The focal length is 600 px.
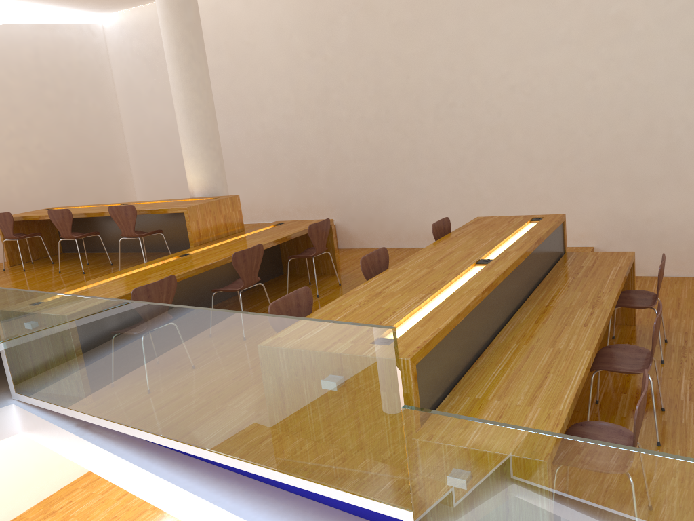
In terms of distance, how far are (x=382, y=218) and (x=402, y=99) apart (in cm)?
145

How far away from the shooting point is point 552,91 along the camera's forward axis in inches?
242

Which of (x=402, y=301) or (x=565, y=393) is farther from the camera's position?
(x=402, y=301)

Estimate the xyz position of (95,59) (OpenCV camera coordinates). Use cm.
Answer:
(-375, -300, 897)

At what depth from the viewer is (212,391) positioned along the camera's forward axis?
2940mm

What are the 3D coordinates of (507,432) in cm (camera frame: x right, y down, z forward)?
(55, 59, 206)

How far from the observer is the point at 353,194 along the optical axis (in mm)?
7622

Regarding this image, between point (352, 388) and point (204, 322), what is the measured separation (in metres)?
0.84

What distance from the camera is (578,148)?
617 cm

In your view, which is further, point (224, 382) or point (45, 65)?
point (45, 65)

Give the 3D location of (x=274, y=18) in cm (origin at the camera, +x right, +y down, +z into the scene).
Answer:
(-91, -304, 756)

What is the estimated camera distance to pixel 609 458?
6.18ft

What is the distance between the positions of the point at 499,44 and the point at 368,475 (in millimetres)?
5173

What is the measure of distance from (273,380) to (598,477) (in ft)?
4.49

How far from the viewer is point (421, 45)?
264 inches

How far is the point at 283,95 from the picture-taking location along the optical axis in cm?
778

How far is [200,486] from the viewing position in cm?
322

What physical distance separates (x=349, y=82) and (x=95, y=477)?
6.59m

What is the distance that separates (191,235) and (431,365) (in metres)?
3.67

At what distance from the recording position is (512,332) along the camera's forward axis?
3380 mm

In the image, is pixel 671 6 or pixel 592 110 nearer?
pixel 671 6

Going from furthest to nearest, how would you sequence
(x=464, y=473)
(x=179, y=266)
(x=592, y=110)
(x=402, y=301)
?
(x=592, y=110)
(x=179, y=266)
(x=402, y=301)
(x=464, y=473)

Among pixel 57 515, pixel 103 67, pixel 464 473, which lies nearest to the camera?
pixel 464 473
